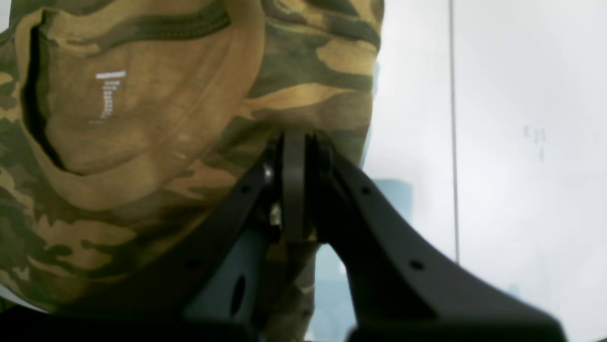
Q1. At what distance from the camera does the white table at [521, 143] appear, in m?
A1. Maybe 0.119 m.

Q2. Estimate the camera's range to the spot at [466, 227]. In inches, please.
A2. Roughly 5.2 in from the viewpoint.

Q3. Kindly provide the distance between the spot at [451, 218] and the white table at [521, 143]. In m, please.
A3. ~0.047 m

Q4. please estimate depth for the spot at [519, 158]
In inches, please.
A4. It's about 4.7 in away.

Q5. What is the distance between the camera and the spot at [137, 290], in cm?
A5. I'd say 5.0 cm.

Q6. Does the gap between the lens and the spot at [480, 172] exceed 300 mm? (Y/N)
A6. N.

